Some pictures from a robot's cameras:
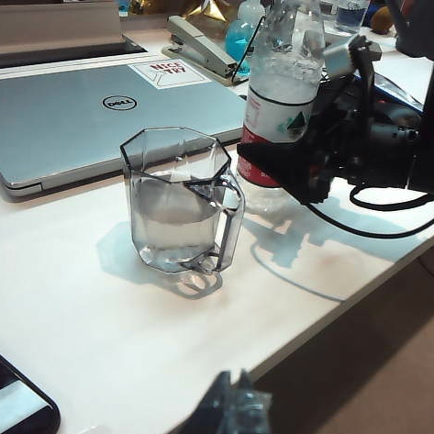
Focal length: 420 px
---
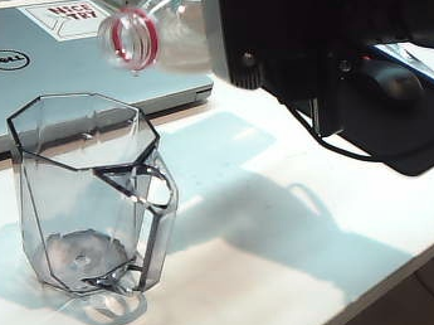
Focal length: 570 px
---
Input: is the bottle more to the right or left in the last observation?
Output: Left.
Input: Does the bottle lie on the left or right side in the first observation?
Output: Right.
